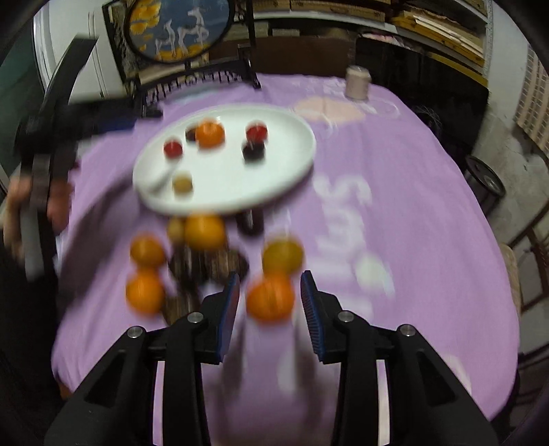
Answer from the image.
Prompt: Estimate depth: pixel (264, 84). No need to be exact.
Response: 54 centimetres

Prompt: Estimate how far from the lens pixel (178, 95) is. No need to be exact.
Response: 51 centimetres

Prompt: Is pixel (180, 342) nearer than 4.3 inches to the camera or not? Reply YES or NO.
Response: YES

